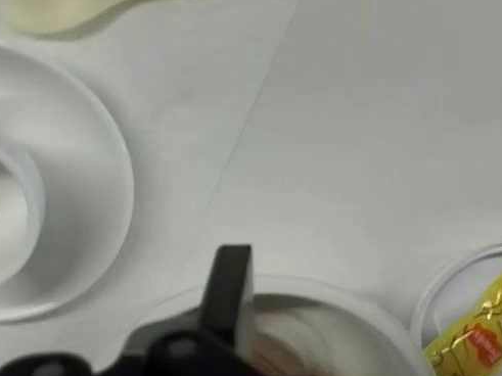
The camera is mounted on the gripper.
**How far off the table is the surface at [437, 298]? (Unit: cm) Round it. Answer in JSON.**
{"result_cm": 0}

